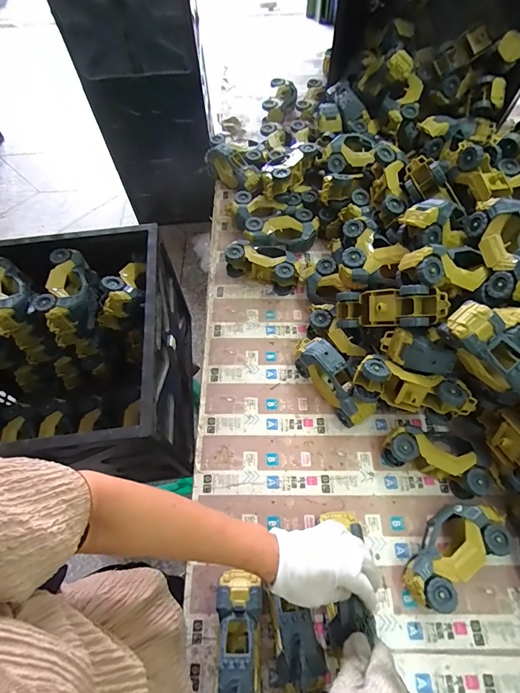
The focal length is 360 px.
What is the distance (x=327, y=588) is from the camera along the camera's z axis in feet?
1.320

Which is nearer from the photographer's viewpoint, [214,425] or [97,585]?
[97,585]

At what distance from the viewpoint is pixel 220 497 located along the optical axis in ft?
1.864

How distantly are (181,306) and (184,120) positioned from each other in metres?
1.078

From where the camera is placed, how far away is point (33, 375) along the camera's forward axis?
819 mm

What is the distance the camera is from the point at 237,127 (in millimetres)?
1027

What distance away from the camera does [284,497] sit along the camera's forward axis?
568 millimetres

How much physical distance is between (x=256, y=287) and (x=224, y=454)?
1.152 ft

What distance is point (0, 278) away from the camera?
0.697 m

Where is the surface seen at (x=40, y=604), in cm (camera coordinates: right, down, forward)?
(-15.4, 18.1, 25.4)

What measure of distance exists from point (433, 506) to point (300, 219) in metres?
0.595

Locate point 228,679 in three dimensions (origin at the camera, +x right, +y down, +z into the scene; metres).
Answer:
(-0.035, 0.373, 0.405)

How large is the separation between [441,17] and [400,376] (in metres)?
0.809

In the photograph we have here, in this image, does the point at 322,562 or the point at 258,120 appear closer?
the point at 322,562

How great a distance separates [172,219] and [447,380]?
1701 mm

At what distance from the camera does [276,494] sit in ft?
1.868

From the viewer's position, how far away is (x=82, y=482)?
1.034 ft

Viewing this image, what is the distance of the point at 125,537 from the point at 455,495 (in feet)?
1.621

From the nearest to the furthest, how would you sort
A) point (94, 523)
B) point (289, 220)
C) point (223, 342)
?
point (94, 523), point (223, 342), point (289, 220)

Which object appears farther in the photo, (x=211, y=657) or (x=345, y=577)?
(x=211, y=657)

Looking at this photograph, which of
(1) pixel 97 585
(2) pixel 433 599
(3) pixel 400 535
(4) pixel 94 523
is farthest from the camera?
(3) pixel 400 535

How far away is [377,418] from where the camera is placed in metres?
0.625

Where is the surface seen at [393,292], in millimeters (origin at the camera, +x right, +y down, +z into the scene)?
(204, -82, 555)
